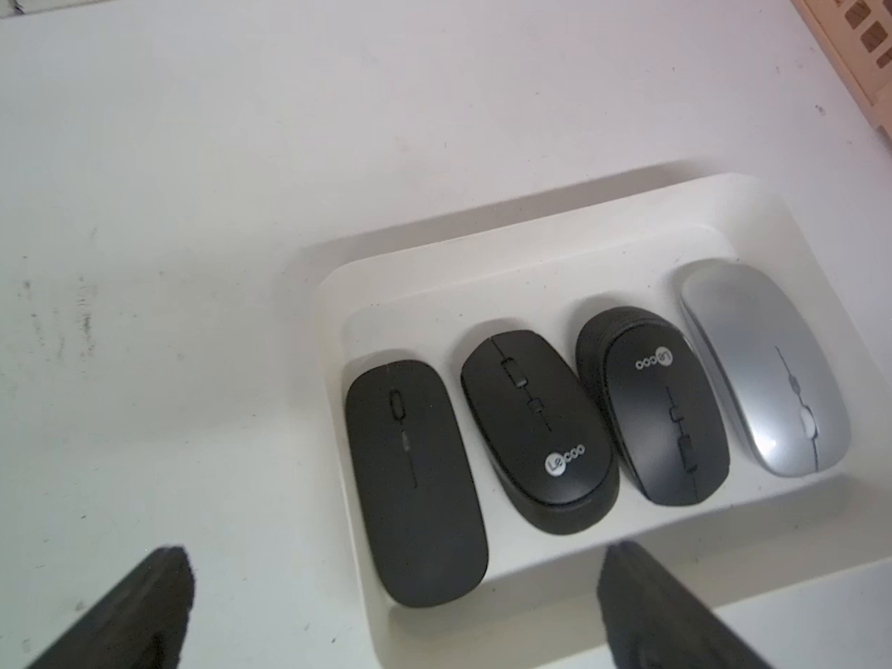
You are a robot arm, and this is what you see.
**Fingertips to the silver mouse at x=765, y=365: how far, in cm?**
25.7

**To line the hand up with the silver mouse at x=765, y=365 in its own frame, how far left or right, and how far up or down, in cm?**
right by 19.8 / down by 6.0

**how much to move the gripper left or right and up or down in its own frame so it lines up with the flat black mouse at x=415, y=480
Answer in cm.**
right by 0.8 / down by 10.0

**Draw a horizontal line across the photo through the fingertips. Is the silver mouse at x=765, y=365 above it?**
yes

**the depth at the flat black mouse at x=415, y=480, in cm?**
24.3

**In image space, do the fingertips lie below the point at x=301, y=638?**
no

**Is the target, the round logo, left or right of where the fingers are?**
right

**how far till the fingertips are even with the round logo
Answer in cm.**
11.5

